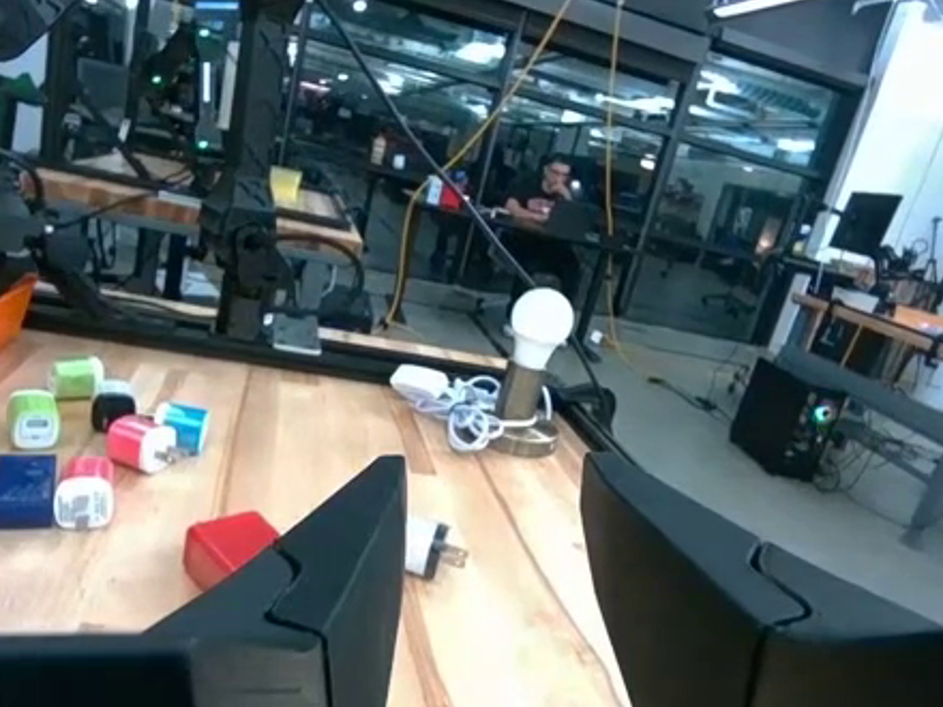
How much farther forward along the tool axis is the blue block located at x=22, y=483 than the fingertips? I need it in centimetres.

Around 26.2 centimetres forward.

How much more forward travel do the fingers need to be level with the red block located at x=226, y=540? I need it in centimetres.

23.2 centimetres from the fingertips.

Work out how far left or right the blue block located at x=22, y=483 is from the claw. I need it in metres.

Approximately 0.258 metres left.

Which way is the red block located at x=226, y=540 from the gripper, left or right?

Going by the photo, left.

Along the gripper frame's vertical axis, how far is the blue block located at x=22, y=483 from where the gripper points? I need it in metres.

Go 0.142 metres down.

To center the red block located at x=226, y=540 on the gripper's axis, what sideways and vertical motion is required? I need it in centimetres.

The gripper should go 13.2 centimetres left and 16.1 centimetres down.

